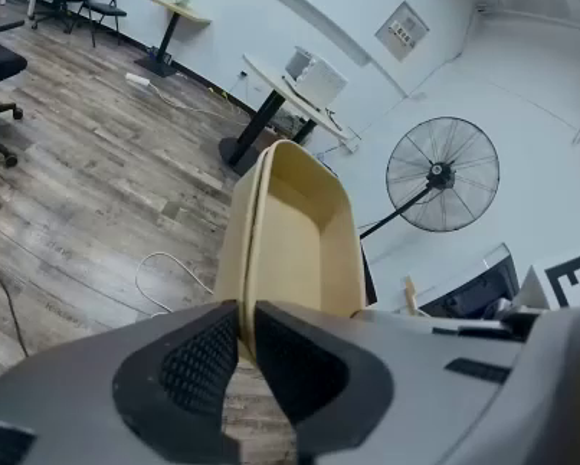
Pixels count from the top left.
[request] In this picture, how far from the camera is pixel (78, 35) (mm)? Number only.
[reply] 1108
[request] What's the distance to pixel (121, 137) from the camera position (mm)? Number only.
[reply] 1068
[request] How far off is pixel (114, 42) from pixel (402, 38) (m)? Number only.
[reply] 3.749
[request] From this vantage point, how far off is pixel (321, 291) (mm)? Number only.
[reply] 209
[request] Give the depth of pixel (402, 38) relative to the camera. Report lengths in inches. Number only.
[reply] 79.9
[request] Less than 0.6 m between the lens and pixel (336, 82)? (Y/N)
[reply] N
